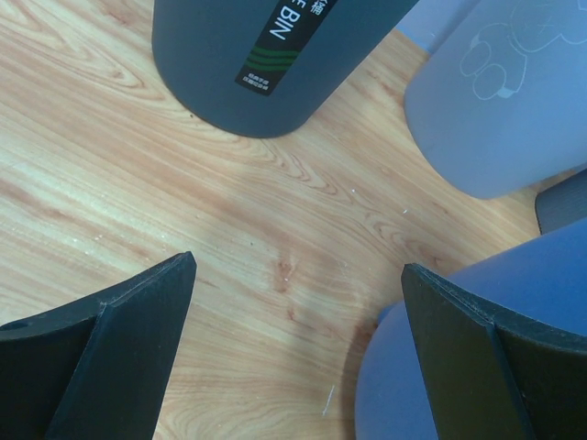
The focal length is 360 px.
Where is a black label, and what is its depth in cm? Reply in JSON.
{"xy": [296, 18], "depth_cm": 20.0}
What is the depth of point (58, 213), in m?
0.221
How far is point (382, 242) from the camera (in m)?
0.338
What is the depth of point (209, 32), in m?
0.223
